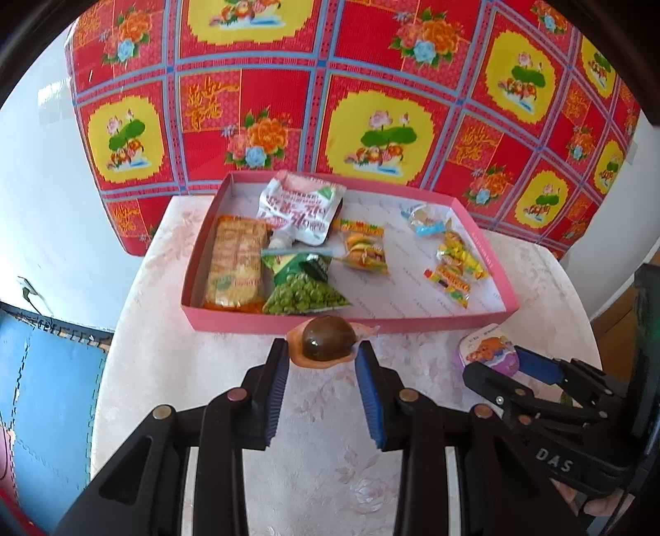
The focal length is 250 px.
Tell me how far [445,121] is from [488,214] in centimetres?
16.6

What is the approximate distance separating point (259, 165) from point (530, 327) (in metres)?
0.355

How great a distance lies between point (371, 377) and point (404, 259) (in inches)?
6.67

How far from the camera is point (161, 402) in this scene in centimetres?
12.4

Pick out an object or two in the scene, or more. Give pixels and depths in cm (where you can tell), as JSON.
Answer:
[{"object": "tin", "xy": [489, 351], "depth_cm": 14.9}, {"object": "red patterned sheet", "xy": [330, 91], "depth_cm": 18.8}, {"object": "pale floral cloth", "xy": [314, 454], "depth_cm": 12.3}, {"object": "pink tray", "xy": [289, 324]}, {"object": "packaged brown egg", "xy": [328, 337], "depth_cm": 11.4}]

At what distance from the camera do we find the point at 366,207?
0.279 metres

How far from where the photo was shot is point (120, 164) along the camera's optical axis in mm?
209

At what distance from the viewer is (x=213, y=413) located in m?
0.066

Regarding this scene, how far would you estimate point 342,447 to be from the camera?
0.420 ft

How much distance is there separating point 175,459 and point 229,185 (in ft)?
0.832

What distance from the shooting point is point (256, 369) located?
96 millimetres

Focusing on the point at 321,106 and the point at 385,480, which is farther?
the point at 321,106

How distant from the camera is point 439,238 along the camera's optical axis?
266 millimetres

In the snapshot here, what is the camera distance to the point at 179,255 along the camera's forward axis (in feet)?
0.650

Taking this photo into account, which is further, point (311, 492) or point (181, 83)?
point (181, 83)

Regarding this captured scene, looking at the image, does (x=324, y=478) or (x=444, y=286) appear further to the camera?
(x=444, y=286)

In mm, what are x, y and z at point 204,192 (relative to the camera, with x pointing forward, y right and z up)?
(264, -136, 104)

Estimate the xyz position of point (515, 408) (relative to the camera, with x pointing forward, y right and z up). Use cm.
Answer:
(9.0, 10.4, -6.8)
